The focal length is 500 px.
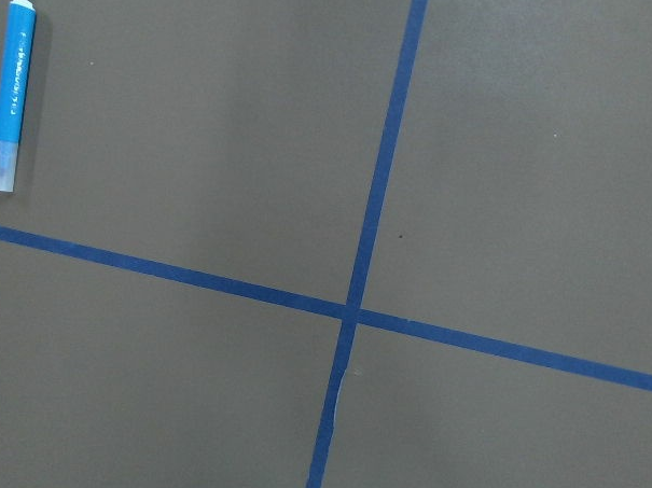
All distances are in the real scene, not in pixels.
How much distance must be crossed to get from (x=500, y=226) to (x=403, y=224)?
0.202 feet

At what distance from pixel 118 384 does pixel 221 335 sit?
3.29 inches

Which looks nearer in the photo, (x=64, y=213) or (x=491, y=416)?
(x=491, y=416)

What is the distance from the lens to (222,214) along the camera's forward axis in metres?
0.339

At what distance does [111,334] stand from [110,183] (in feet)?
0.348

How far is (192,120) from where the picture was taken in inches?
13.35

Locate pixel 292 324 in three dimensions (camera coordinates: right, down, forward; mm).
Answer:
(-22, 54, 336)

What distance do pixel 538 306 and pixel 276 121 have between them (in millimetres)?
209

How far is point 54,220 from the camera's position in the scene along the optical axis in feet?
1.160

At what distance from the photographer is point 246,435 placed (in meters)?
0.343

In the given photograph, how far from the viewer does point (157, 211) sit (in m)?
0.344

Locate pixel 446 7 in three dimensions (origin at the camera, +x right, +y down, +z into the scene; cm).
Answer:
(7.7, -15.2, 31.6)

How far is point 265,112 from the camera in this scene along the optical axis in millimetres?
333

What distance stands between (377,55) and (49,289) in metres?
0.281

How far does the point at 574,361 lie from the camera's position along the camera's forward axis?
316 millimetres

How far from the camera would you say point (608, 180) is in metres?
0.309

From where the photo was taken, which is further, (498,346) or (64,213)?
(64,213)

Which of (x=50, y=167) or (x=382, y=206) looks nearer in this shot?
(x=382, y=206)

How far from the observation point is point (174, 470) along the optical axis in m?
0.350

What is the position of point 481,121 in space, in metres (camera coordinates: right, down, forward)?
(0.099, -0.079, 0.317)

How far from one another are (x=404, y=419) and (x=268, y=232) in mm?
154
